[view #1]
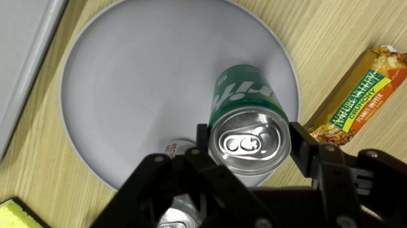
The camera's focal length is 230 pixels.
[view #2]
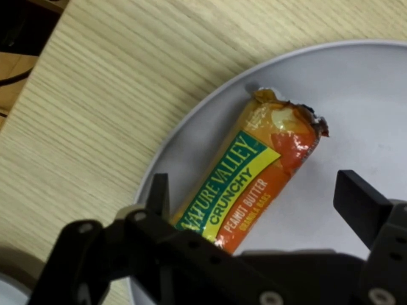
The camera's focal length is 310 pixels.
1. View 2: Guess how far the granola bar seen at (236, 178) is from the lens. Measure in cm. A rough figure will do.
I'd say 16 cm.
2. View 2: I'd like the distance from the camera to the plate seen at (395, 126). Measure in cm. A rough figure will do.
Approximately 18 cm.
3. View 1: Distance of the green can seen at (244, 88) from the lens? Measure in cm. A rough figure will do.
17 cm.
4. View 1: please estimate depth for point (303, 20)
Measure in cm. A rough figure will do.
About 24 cm from the camera.
